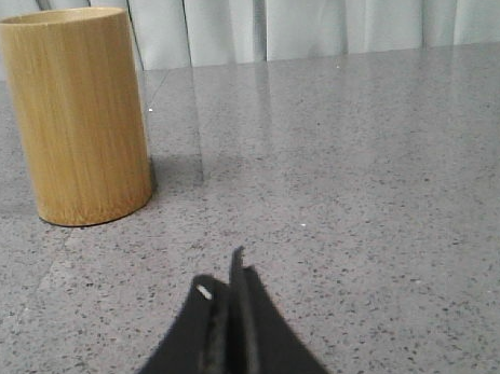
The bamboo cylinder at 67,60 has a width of 0.076 m.
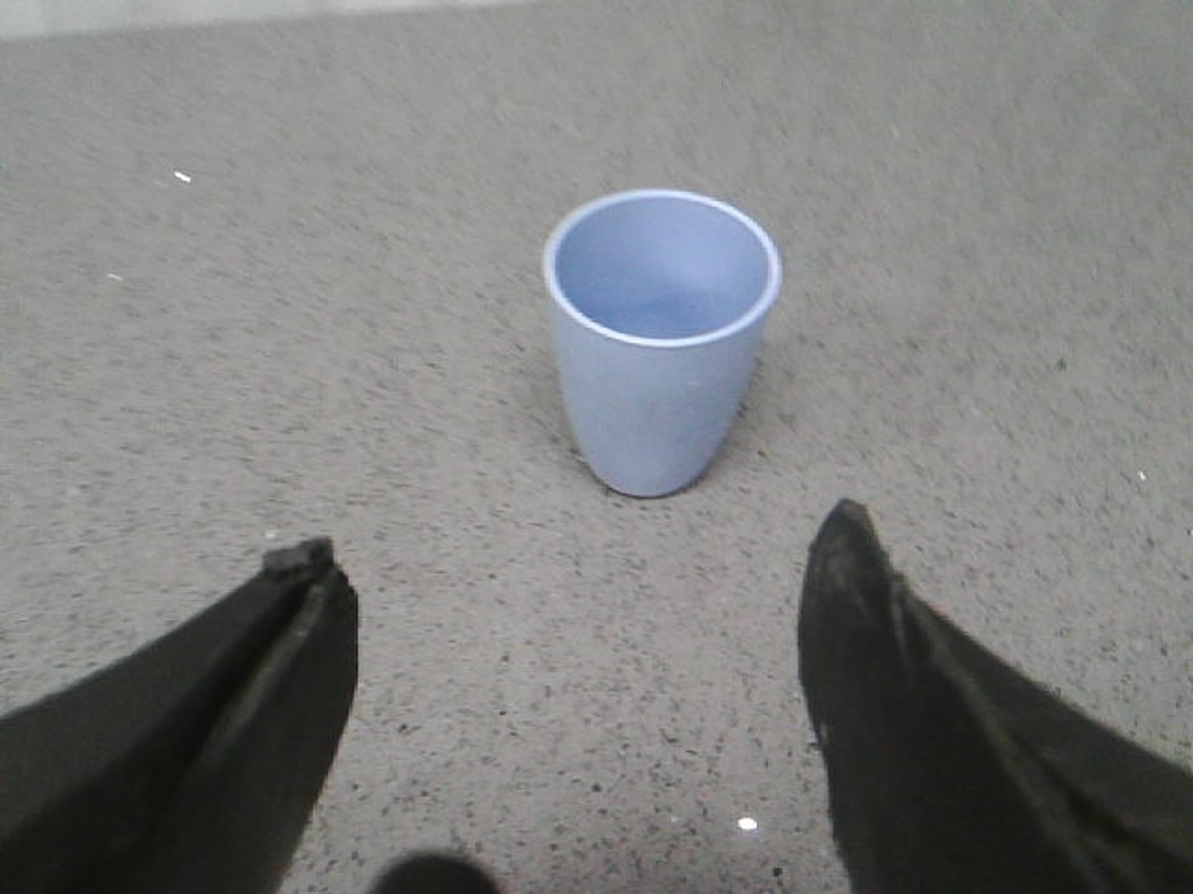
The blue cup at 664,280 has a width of 0.070 m.
